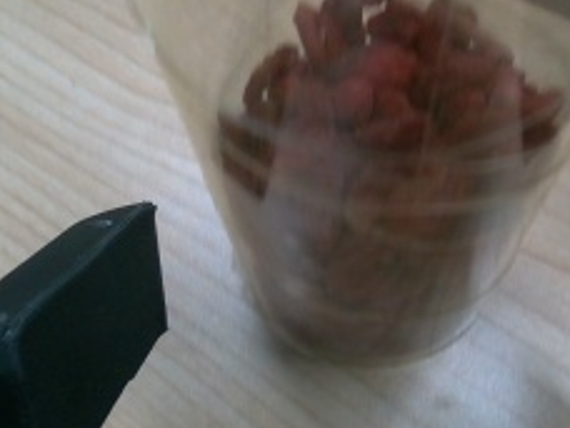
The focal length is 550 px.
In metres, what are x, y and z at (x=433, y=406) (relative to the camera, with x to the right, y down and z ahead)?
(0.033, 0.042, 0.117)

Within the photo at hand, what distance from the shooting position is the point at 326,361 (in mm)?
125

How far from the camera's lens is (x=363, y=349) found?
118mm

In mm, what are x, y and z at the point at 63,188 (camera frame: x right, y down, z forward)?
(-59, -7, 158)

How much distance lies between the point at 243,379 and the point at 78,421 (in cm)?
5.8

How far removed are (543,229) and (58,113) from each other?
14.4cm

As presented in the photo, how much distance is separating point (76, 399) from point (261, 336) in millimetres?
63

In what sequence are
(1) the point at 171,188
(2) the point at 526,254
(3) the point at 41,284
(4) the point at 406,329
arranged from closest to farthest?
1. (3) the point at 41,284
2. (4) the point at 406,329
3. (2) the point at 526,254
4. (1) the point at 171,188

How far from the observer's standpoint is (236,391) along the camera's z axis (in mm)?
125

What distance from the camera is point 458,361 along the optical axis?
12.1cm

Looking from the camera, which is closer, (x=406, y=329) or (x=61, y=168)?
(x=406, y=329)

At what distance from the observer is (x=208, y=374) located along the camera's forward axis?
128 millimetres

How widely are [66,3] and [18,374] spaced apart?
17.2 cm

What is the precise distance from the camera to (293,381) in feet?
0.41

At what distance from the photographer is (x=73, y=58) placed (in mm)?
184

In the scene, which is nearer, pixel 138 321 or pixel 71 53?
pixel 138 321

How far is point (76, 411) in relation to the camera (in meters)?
0.07

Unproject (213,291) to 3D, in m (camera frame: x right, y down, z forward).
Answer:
(-0.017, 0.019, 0.138)

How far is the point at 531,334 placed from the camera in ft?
0.40

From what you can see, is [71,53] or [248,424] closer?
[248,424]

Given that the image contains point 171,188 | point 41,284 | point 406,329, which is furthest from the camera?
point 171,188

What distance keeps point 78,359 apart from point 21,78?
0.455ft
